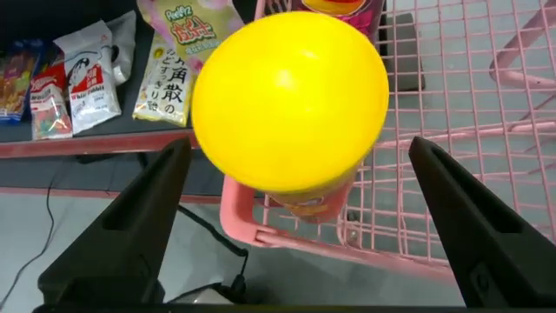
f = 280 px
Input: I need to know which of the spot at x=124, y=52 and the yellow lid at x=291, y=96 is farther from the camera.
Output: spot at x=124, y=52
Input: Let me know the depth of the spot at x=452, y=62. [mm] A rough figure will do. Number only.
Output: 915
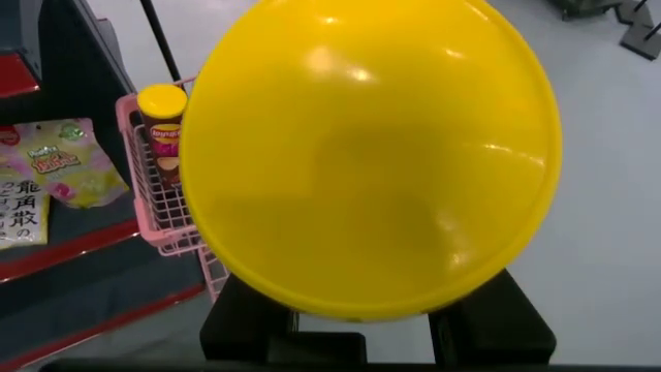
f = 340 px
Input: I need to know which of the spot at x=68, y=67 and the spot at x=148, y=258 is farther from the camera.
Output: spot at x=148, y=258
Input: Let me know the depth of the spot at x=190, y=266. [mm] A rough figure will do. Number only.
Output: 1075
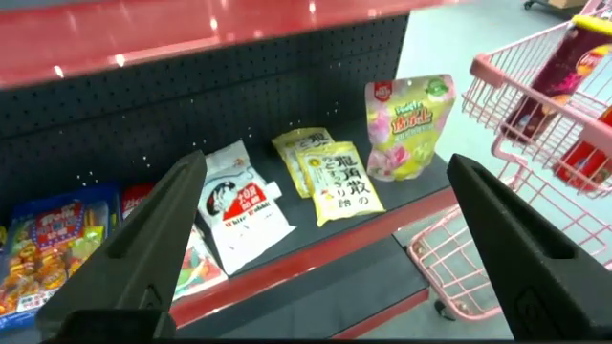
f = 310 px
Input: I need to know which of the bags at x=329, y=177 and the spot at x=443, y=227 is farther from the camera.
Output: spot at x=443, y=227
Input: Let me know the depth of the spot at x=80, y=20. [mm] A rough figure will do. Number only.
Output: 193
